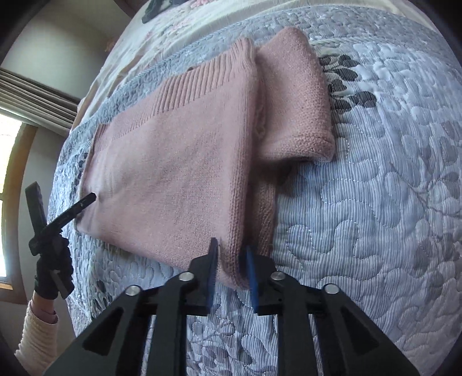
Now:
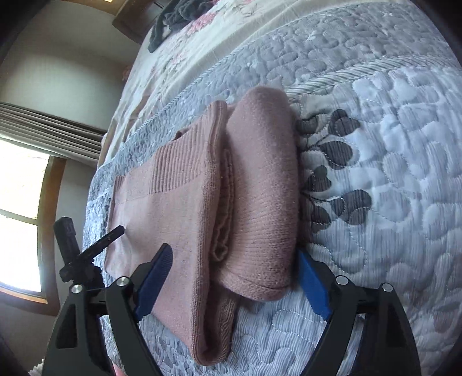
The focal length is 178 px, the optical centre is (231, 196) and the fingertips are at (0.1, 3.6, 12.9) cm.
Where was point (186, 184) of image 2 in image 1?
[211, 91]
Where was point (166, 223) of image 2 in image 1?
[179, 131]
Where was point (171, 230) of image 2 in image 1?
[186, 135]
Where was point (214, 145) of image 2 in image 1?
[251, 58]
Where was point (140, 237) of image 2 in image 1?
[132, 163]
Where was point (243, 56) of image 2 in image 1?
[260, 21]
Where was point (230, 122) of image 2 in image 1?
[262, 49]
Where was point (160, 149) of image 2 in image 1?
[171, 79]
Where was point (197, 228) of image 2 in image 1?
[234, 110]
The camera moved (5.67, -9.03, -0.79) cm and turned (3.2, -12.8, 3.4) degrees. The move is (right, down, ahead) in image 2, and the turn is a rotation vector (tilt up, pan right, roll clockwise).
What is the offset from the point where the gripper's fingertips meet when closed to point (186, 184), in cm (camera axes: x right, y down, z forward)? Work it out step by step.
Match in image 1: (211, 91)
Lens distortion: too large to triangulate
Estimated depth ≈ 19.1 cm
Right of the camera ≈ -5.0 cm
Down from the camera ≈ -1.4 cm
From the fingertips = (right, down, depth) − fingertips = (-5.0, -1.4, 19.1) − (0.1, 3.6, 12.9) = (-5.1, -5.0, 6.2) cm
If I closed now, would that point be between the fingertips? no
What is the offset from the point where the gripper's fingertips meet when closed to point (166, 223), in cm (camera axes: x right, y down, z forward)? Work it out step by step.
Match in image 1: (179, 131)
Lens distortion: small
Without the rotation = (179, 131) rotated by (-3.2, 12.8, -3.4) degrees = (217, 146)
Shift in y = 146 − 223 = -77 px
Pixels from centre = 146 − 196 = -50 px
Depth = (focal length × move down − pixels from centre × move ahead) / shift = (178 × (-9.03) − (-50) × (-0.79)) / (-77) = (-1607.34 − 39.5) / (-77) = -1646.84 / (-77) = 21.4 cm
Right of the camera ≈ -8.2 cm
Down from the camera ≈ 3.4 cm
From the fingertips = (right, down, depth) − fingertips = (-8.2, 3.4, 21.4) − (0.1, 3.6, 12.9) = (-8.3, -0.2, 8.5) cm
If I closed now, would that point be between the fingertips? no
